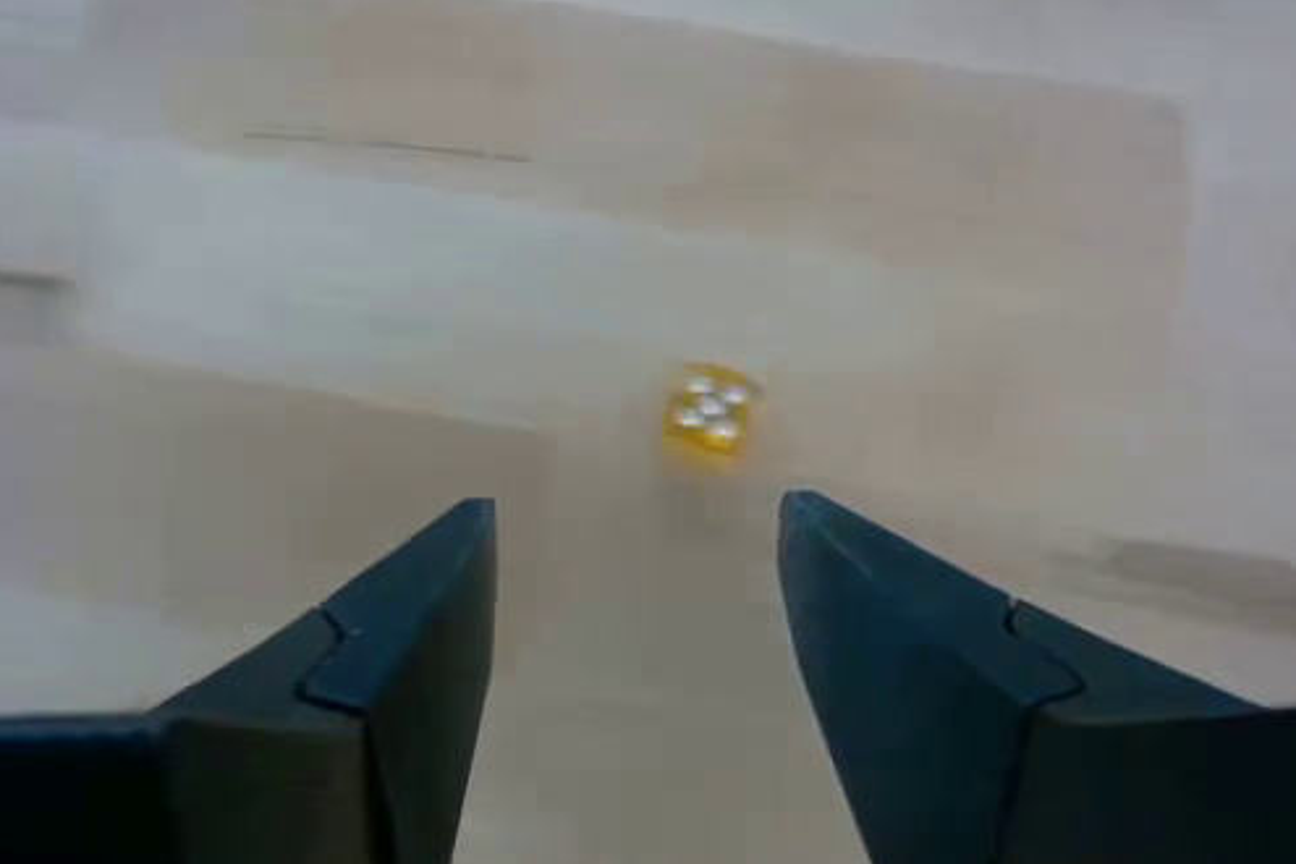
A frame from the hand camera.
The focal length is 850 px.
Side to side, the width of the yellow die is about 1.5 cm.
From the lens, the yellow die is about 15.5 cm away.
